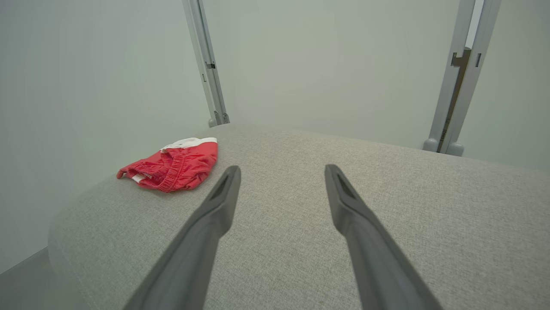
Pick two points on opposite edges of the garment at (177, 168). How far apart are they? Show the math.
Real size ~ 15.8 cm
Edge pixels: (141, 186), (217, 149)
Size in the image = sqrt((217 - 141)**2 + (186 - 149)**2) = 85 px
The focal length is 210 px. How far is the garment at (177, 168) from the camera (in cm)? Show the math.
Distance = focal length * real size / size in the image = 210 * 15.8 / 85 = 39.0 cm
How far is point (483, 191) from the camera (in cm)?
27.9
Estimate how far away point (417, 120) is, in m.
0.703
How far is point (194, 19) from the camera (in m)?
0.961
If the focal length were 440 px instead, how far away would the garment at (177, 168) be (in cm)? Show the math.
Distance = focal length * real size / size in the image = 440 * 15.8 / 85 = 81.8 cm
